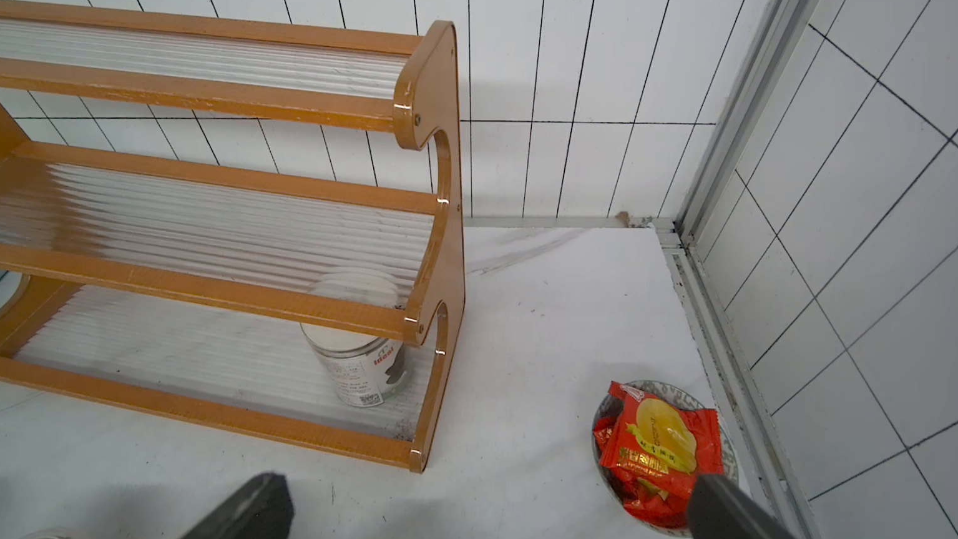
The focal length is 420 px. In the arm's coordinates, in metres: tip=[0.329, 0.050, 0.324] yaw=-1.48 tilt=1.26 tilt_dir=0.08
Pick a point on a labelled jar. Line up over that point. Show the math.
Labelled jar: at (359, 363)
Where the gripper would land: below the image
Offset right in the image ≈ -0.106 m
Offset up in the image ≈ 0.161 m
Image right, in the arm's axes = (cos(yaw), sin(yaw)) = (cos(-1.48), sin(-1.48)) = (0.091, -0.996)
Image up, in the arm's axes = (-sin(yaw), cos(yaw)) = (0.996, 0.091)
Move = offset right × image right + offset up × image up = -0.106 × (0.091, -0.996) + 0.161 × (0.996, 0.091) = (0.151, 0.120) m
Goal = tip + move = (0.329, 0.050) + (0.151, 0.120) = (0.480, 0.170) m
Distance to move = √(0.151² + 0.120²) = 0.193 m
Lined up before moving (within 0.02 m)? 0.193 ≥ 0.02, so no
